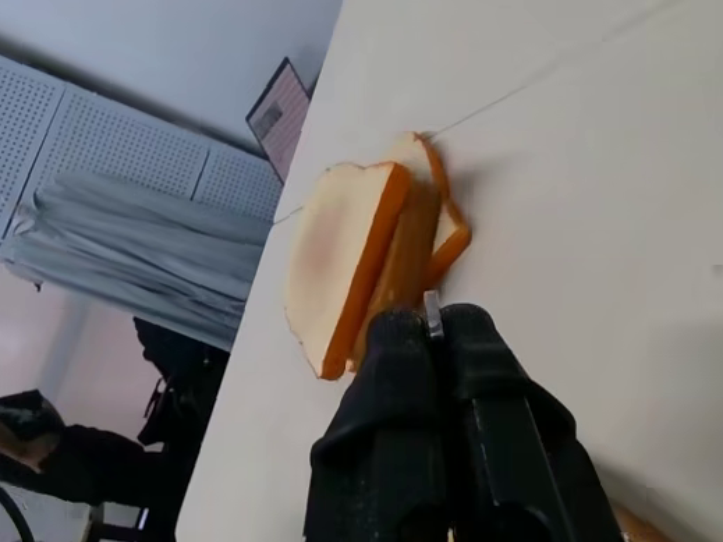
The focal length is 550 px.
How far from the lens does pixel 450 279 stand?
0.26 m

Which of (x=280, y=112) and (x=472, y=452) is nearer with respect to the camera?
(x=472, y=452)

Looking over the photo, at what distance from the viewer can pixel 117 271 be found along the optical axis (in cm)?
130.2

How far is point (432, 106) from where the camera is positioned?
345 mm

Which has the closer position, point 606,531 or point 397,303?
point 606,531

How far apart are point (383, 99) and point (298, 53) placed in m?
0.62

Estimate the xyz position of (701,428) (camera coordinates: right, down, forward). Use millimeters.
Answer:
(82, 38, 129)

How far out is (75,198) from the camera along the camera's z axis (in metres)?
1.31

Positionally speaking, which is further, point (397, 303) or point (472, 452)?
point (397, 303)

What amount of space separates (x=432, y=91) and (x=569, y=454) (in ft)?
1.05

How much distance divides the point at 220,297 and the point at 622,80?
117.9 centimetres

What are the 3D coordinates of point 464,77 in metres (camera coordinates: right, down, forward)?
(0.060, -0.111, 0.318)

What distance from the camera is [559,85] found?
0.23 meters

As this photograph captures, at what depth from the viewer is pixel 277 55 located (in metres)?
1.01

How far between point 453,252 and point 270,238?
0.44 m

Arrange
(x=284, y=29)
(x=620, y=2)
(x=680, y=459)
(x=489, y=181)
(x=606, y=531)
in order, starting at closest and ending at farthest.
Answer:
(x=606, y=531)
(x=680, y=459)
(x=620, y=2)
(x=489, y=181)
(x=284, y=29)

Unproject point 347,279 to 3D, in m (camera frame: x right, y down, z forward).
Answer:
(-0.006, 0.004, 0.267)

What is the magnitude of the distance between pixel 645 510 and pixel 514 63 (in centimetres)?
21.3

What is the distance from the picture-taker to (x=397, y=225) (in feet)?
0.86

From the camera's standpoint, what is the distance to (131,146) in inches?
53.83

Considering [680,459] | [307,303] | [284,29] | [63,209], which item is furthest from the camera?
[63,209]

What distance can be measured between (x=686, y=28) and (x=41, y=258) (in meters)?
1.39

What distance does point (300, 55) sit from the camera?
0.99 metres
